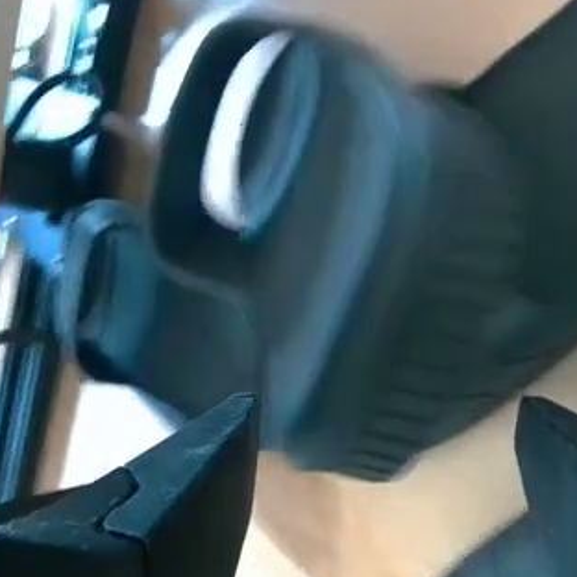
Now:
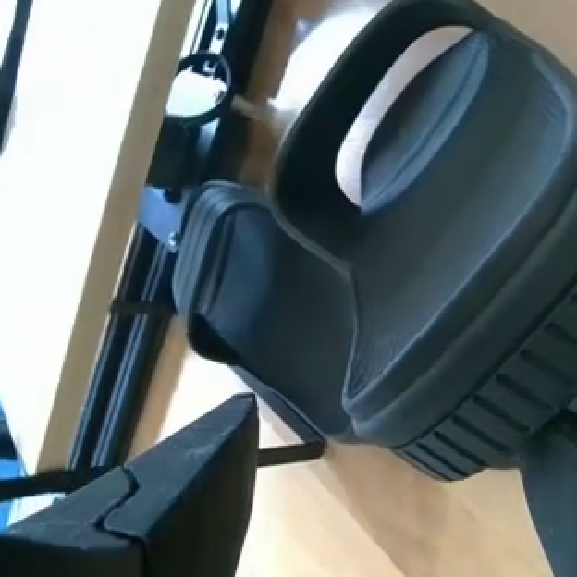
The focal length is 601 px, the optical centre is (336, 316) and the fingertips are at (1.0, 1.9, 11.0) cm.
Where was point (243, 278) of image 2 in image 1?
[129, 299]
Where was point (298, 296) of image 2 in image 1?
[182, 315]
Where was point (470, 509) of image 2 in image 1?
[362, 511]
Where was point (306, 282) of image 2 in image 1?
[189, 300]
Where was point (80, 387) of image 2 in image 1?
out of view
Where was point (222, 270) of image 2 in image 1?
[110, 293]
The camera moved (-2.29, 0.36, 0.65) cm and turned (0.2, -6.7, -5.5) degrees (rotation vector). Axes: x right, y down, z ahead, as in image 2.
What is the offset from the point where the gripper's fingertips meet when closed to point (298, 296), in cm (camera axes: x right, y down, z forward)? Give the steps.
In image 1: (182, 315)
Lens distortion: small
Corrected for the turn = (182, 315) rotated by (-0.2, 6.7, 5.5) degrees = (256, 306)
Disparity in x = 256 - 298 = -42 px
Pixels from centre = 256 - 336 = -80 px
Depth = (focal length * move right - pixels from centre * move ahead) / disparity = (601 * (-2.29) - (-80) * 0.65) / (-42) = (-1376.29 - (-52)) / (-42) = -1324.29 / (-42) = 31.5 cm
Right of the camera = (x - centre x) * depth / focal length = (298 - 336) * 31.5 / 601 = -2.0 cm
Down from the camera = (y - centre y) * depth / focal length = (296 - 316) * 31.5 / 601 = -1.0 cm
From the fingertips = (right, down, depth) - fingertips = (-2.0, -1.0, 31.5) - (1.0, 1.9, 11.0) = (-3.0, -2.9, 20.5) cm
Would the fingertips close on that exact spot? no
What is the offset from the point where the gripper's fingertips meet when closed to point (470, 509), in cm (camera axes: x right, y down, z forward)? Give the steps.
In image 1: (362, 511)
Lens distortion: small
Corrected for the turn = (362, 511) rotated by (-0.2, 6.7, 5.5) degrees = (414, 520)
Disparity in x = 414 - 470 = -56 px
Pixels from centre = 414 - 336 = 78 px
Depth = (focal length * move right - pixels from centre * move ahead) / disparity = (601 * (-2.29) - 78 * 0.65) / (-56) = (-1376.29 - 50.7) / (-56) = -1426.99 / (-56) = 25.5 cm
Right of the camera = (x - centre x) * depth / focal length = (470 - 336) * 25.5 / 601 = 5.7 cm
Down from the camera = (y - centre y) * depth / focal length = (509 - 316) * 25.5 / 601 = 8.2 cm
From the fingertips = (right, down, depth) - fingertips = (5.7, 8.2, 25.5) - (1.0, 1.9, 11.0) = (4.7, 6.3, 14.5) cm
Would the fingertips close on that exact spot? no
